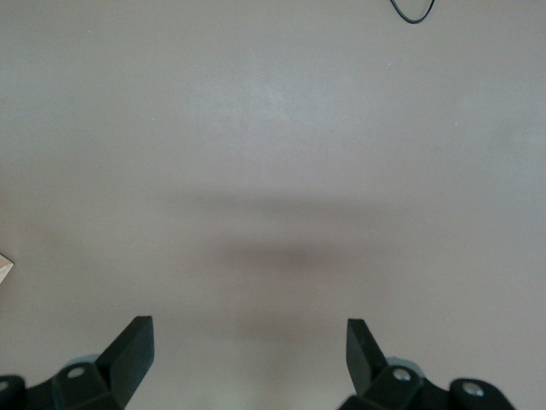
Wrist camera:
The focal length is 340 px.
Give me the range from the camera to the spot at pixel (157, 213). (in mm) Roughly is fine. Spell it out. five hundred eighty-six millimetres
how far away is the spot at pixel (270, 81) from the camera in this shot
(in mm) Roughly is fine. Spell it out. five hundred forty-two millimetres
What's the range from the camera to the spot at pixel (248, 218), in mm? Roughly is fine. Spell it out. five hundred eighty-eight millimetres
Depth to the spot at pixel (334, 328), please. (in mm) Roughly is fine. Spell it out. six hundred thirty-seven millimetres
